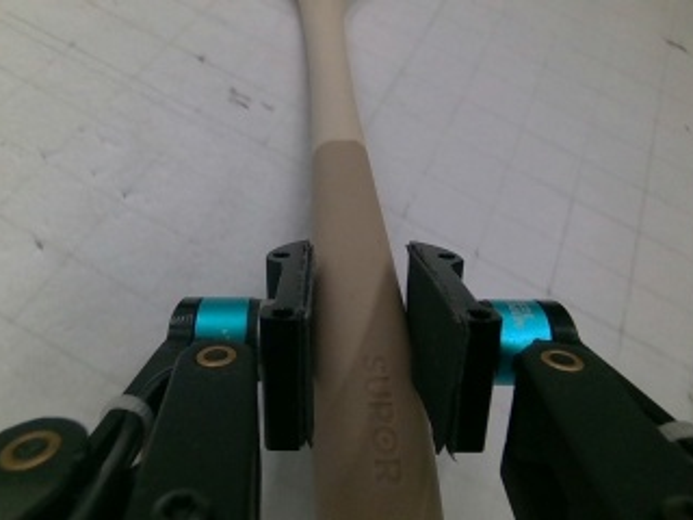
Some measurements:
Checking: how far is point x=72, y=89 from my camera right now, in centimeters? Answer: It's roughly 13.6 cm from the lens.
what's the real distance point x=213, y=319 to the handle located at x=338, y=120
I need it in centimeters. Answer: Roughly 7.6 cm.
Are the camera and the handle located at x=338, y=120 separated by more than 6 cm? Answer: Yes
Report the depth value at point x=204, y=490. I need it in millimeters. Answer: It's 45 mm away.
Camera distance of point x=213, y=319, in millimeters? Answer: Roughly 79 mm.
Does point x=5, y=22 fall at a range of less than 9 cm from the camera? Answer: No
